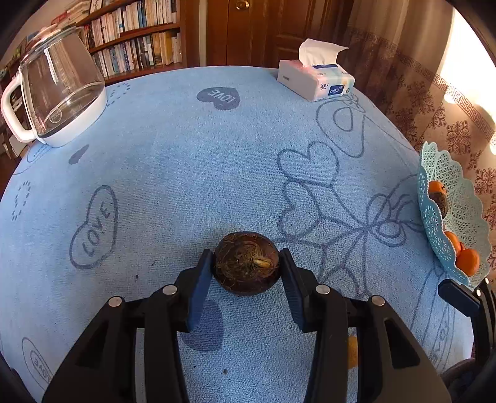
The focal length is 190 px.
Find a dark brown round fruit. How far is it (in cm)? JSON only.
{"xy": [247, 258], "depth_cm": 10.4}
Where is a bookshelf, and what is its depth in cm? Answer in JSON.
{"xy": [167, 67], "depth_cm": 79.6}
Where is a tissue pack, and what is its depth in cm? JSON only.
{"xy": [316, 77], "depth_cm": 23.2}
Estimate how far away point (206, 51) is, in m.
0.89
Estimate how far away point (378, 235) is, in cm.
15.1
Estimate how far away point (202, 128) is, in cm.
20.3
